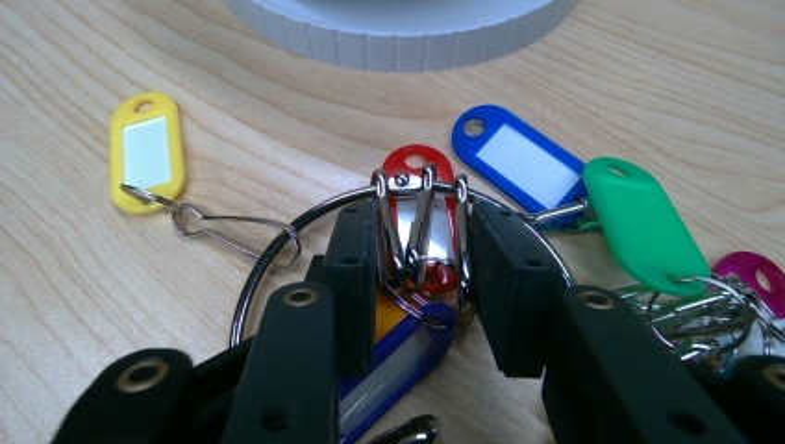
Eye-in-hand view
### The green tag at (656,250) doesn't move. Which way, right or left, does the yellow tag at (145,156) need to travel in the image to reach it?
right

### With the yellow tag at (145,156) as the goal, is the required motion of the blue tag at (508,152) to the left or to the right in the image?
left

### Moving the yellow tag at (145,156) toward the green tag at (656,250): up or down, as seen in the picture?
down

